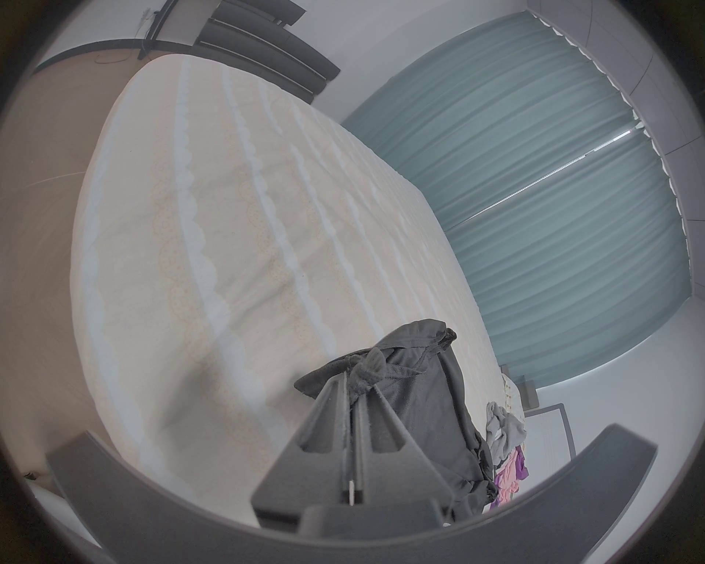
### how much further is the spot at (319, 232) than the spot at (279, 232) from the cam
The gap is 4.3 centimetres.

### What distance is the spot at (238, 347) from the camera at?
Around 10.9 centimetres.

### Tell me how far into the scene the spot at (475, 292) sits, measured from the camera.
Maybe 142.9 centimetres.

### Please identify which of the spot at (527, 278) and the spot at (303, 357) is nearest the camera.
It looks like the spot at (303, 357) is nearer.

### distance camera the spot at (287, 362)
Somewhere near 13.0 centimetres.

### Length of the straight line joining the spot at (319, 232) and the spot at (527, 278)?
That's roughly 170.1 centimetres.

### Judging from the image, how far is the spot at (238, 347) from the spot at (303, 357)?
5.1 centimetres or so.

